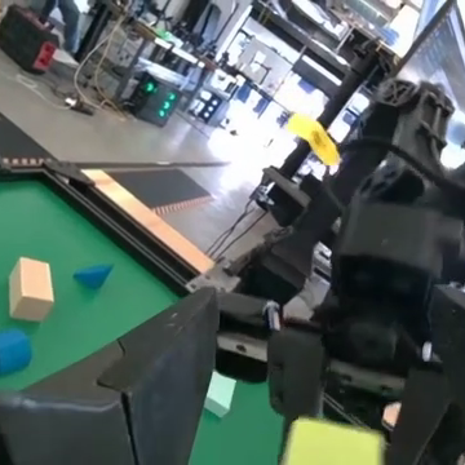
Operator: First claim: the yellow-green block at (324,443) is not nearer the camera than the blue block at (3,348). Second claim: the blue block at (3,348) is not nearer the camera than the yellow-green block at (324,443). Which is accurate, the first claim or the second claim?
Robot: the second claim
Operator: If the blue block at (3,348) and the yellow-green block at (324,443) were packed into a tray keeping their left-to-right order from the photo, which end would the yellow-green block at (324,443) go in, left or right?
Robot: right
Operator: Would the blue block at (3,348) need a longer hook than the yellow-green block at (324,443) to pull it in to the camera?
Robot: yes
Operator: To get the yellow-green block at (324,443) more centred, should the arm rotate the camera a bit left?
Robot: no
